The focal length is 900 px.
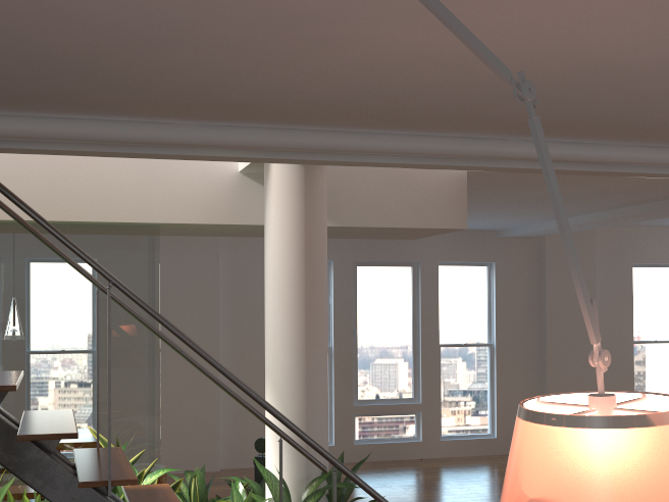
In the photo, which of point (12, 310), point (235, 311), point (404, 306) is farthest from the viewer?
point (404, 306)

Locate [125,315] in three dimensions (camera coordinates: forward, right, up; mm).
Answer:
(5229, -1220, -378)

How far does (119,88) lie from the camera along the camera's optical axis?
239 cm

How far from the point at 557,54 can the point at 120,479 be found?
1.97 metres

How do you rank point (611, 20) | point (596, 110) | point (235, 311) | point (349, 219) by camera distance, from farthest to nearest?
point (235, 311), point (349, 219), point (596, 110), point (611, 20)

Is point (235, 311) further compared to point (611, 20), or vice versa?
point (235, 311)

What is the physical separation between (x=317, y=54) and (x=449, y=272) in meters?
9.05

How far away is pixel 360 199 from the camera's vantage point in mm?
5555

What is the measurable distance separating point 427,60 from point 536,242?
30.8 ft

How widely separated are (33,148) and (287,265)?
192cm

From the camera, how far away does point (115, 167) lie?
5.12 metres

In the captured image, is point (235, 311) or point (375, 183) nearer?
point (375, 183)

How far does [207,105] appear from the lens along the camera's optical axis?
2.61 meters

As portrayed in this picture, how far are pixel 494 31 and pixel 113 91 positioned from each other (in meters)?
1.04

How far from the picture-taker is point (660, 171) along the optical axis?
352 centimetres

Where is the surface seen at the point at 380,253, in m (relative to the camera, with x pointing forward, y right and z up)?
(10.64, 0.54, -0.03)

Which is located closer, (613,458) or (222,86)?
(613,458)

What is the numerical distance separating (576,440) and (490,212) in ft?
26.0

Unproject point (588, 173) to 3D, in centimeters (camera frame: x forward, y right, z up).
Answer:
(350, 97, 29)

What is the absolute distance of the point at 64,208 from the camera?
5.02 m

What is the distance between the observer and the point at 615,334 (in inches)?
454

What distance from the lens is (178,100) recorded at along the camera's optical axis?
2.54m

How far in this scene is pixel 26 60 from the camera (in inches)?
83.3
